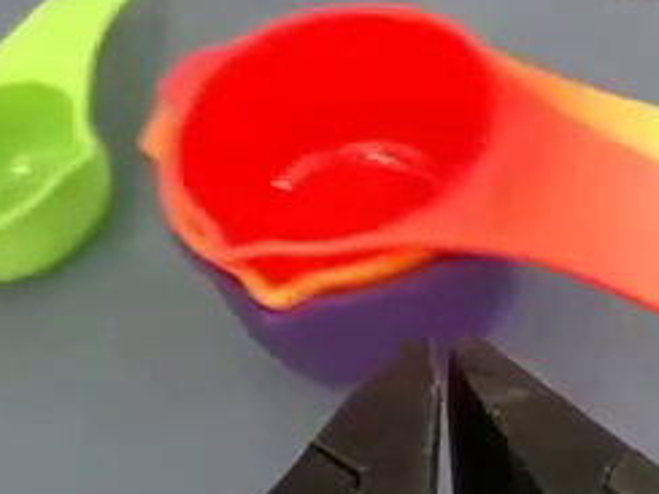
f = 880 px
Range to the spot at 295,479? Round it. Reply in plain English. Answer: The spot at 295,479 lies at roughly 7 cm from the camera.
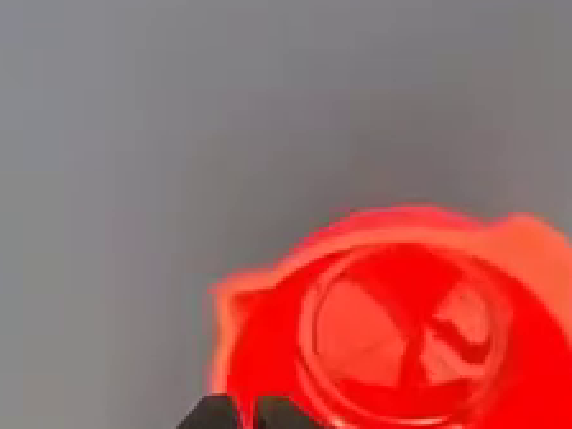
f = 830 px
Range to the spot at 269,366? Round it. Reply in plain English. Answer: The spot at 269,366 lies at roughly 18 cm from the camera.
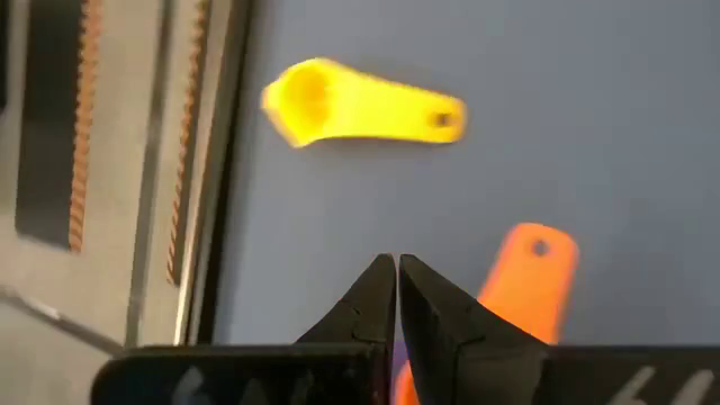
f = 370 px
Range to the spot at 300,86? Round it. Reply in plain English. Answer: The spot at 300,86 lies at roughly 25 cm from the camera.
